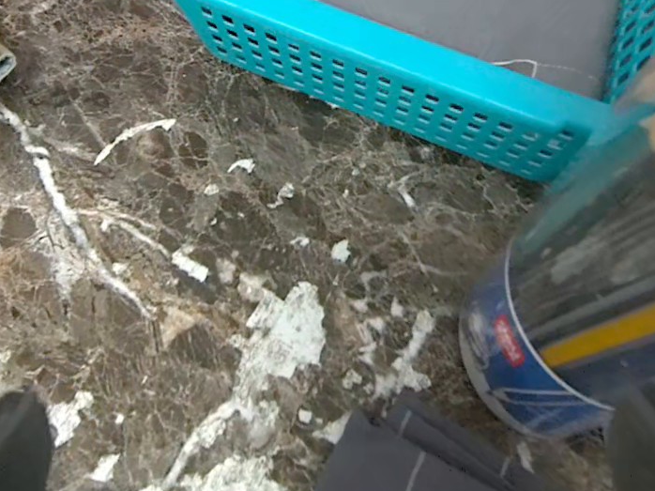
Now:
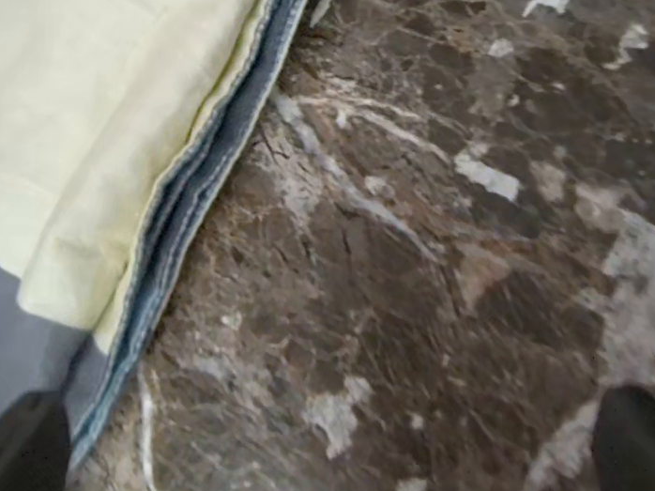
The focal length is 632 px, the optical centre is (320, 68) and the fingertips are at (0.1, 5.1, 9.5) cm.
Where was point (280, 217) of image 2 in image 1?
[50, 287]
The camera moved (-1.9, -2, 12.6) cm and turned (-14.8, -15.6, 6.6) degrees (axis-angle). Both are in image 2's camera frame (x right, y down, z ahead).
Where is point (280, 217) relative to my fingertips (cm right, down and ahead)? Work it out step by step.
Same point in image 1: (50, 287)
Lens distortion: small, but non-square pixels can throw off triangulation
Estimated depth ≈ 18.4 cm
Right of the camera ≈ -1.2 cm
Down from the camera ≈ 4.0 cm
Offset = (right, down, depth) − fingertips = (-1.2, 4.0, 18.4) − (0.1, 5.1, 9.5) = (-1.3, -1.1, 8.9) cm
Between the fingers? no
